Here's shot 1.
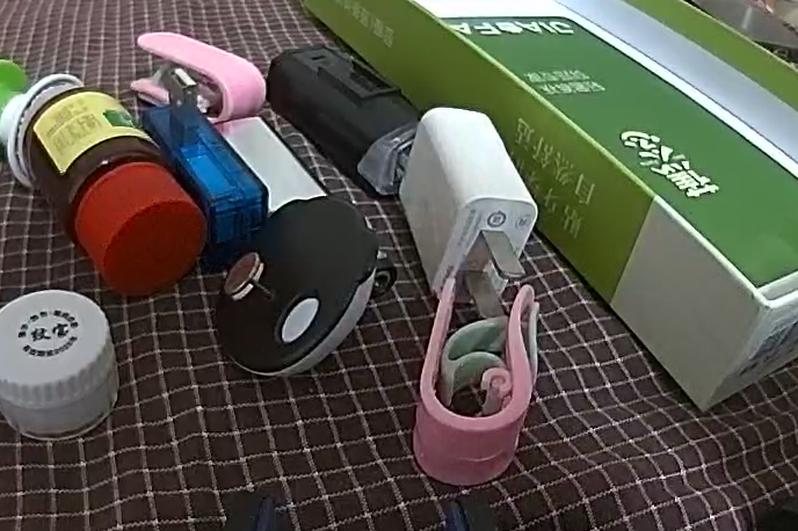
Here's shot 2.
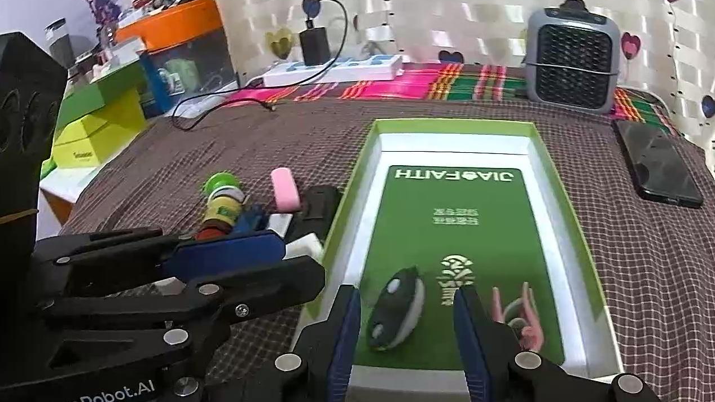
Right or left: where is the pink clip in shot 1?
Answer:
Left
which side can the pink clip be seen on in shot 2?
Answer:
Right
